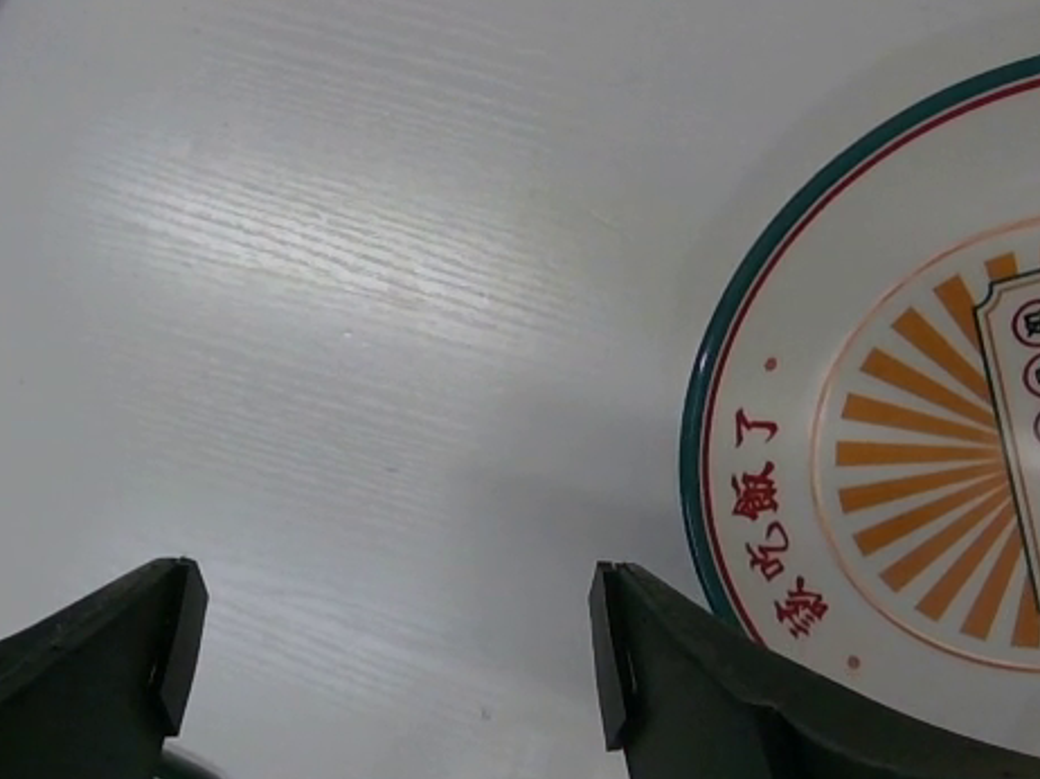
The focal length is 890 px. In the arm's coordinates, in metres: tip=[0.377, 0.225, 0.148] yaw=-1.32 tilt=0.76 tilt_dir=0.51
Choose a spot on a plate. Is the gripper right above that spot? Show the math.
Plate: at (948, 453)
Spot straight below the gripper: (509, 473)
Error right in the image ~ 0.123 m
Error up in the image ~ 0.011 m
Image right, in the arm's axes = (cos(yaw), sin(yaw)) = (cos(-1.32), sin(-1.32)) = (0.248, -0.969)
Image up, in the arm's axes = (-sin(yaw), cos(yaw)) = (0.969, 0.248)
Move = error right * image right + error up * image up = 0.123 * (0.248, -0.969) + 0.011 * (0.969, 0.248) = (0.041, -0.116) m
New position = tip + move = (0.377, 0.225) + (0.041, -0.116) = (0.418, 0.109) m
Distance to move = sqrt(0.041**2 + (-0.116)**2) = 0.123 m
Lined up (within 0.02 m)? 0.123 >= 0.02, so no
